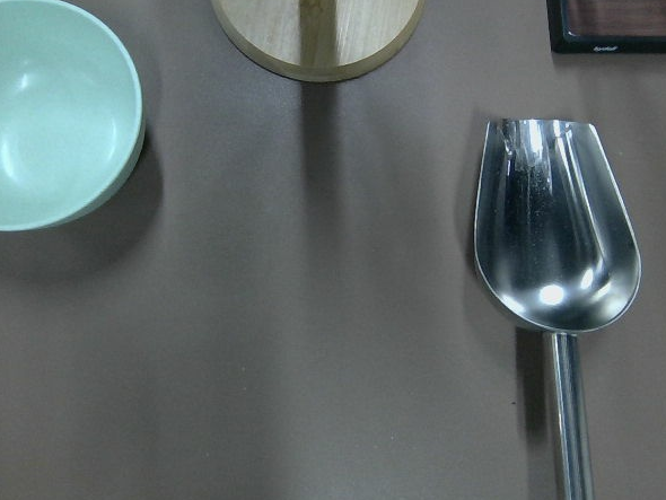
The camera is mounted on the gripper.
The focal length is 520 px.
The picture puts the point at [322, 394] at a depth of 33 centimetres.
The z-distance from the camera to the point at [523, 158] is 34 centimetres.
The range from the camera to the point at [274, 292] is 33 centimetres.
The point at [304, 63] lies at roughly 34 centimetres from the camera.
